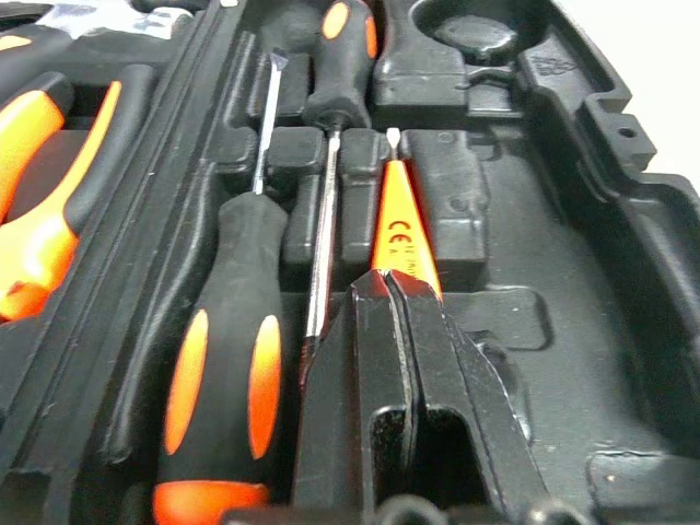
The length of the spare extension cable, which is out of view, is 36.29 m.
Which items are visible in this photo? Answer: Screwdrivers, tools with orange and black handles, a black moulded case and dark gripper jaws are visible.
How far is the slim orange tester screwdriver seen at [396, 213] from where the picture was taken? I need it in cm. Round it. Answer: about 12 cm
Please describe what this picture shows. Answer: The picture shows a close view of an open black moulded tool case holding orange and black hand tools, with dark gripper jaws at the bottom edge.
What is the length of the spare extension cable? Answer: 36.29 m
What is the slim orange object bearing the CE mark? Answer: It is a slim screwdriver that resembles a voltage tester.
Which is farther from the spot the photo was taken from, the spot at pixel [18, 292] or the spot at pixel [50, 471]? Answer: the spot at pixel [18, 292]
